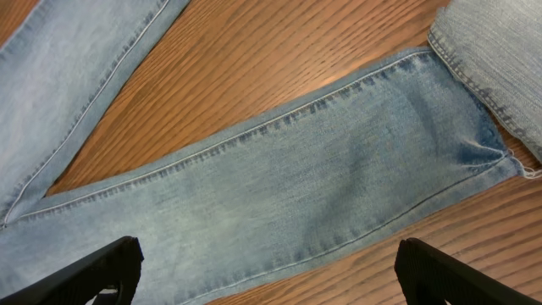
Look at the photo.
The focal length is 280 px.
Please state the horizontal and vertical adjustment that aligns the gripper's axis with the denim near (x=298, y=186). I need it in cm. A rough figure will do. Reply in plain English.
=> To line the gripper up with the denim near (x=298, y=186) in its own frame, it should move 3 cm right and 8 cm down.
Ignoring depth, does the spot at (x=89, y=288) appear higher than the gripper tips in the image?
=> No.
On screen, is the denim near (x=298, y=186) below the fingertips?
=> No.
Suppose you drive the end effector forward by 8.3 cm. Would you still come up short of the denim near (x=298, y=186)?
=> Yes
